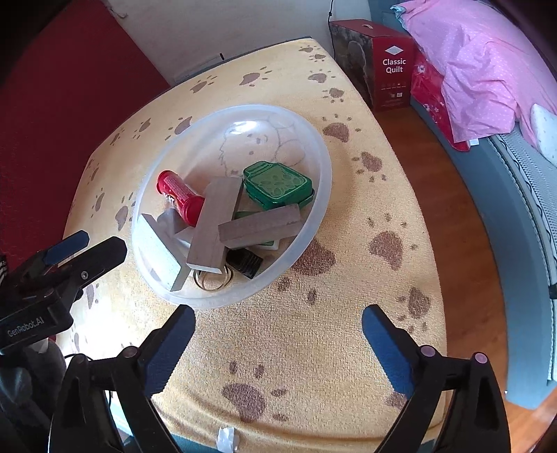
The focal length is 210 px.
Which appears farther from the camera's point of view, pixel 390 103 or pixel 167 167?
pixel 390 103

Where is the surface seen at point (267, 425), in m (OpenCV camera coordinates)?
(-0.011, 0.162, 0.142)

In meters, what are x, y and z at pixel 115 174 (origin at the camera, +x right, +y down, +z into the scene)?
(-0.340, -0.148, 0.331)

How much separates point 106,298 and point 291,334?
0.934ft

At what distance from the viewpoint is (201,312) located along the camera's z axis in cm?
19.0

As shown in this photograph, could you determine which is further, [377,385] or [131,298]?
[131,298]

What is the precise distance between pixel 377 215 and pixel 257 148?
0.150 m

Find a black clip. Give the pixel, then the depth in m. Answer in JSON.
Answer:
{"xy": [244, 263], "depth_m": 0.165}

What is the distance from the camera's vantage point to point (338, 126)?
0.208 meters

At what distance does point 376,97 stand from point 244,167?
3.900ft

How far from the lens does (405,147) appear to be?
2.965 ft

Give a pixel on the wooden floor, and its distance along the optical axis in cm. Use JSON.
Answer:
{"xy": [449, 209], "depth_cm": 75.4}

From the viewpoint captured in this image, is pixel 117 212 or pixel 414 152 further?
pixel 414 152

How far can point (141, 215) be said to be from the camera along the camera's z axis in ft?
0.630

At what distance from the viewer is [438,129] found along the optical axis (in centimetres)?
79.2

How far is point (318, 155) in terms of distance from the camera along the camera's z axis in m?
0.166

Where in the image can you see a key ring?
(212, 281)

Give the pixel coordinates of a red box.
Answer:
(393, 66)

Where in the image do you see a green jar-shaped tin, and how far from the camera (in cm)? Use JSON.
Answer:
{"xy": [277, 185], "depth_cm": 16.8}

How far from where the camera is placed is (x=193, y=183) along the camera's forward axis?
0.241 meters

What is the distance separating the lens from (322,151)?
0.544ft

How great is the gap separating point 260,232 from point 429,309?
14.7 cm
